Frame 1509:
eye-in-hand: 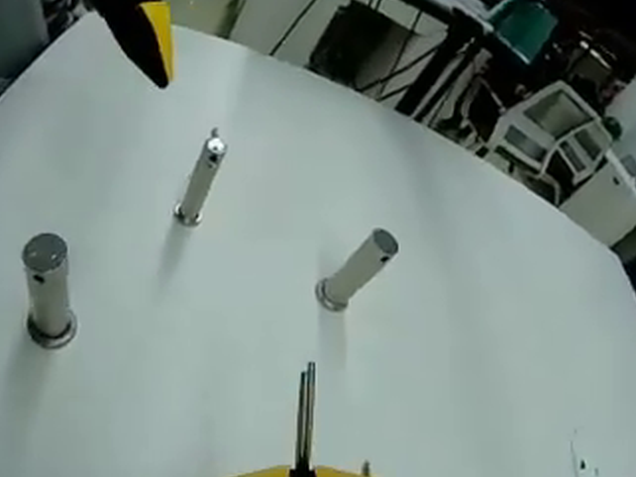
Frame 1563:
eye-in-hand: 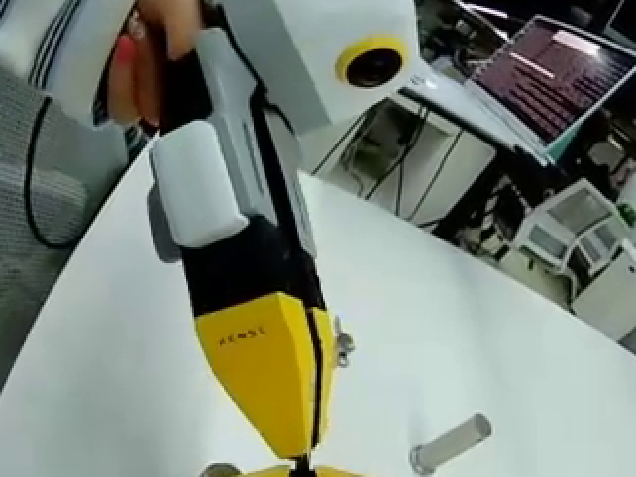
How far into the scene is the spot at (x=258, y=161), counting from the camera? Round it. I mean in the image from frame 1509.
Around 0.35m.
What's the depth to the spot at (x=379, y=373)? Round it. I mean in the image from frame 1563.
It's roughly 0.33m from the lens.
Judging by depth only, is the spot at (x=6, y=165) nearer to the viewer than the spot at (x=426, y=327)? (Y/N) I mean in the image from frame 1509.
Y
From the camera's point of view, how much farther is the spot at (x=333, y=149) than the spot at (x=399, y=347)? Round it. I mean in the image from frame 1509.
0.13m more distance.
